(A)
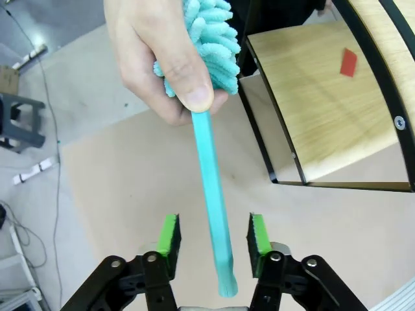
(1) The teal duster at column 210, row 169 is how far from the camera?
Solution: 5.3 in
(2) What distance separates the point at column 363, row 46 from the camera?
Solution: 3.9 in
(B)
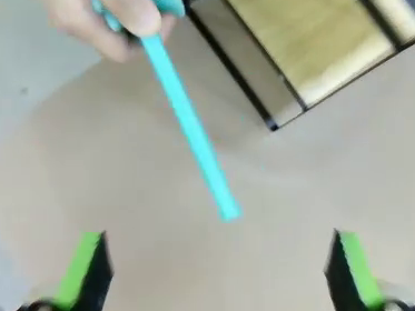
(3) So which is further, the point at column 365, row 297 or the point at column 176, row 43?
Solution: the point at column 176, row 43
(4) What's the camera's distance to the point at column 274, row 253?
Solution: 19.8 in
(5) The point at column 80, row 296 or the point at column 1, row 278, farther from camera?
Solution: the point at column 1, row 278
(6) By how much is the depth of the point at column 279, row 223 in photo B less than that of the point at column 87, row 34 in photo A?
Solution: 36.4 in
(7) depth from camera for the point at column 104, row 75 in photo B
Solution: 20.2 in
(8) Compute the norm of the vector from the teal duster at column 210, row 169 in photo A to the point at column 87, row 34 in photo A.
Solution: 73.1 in
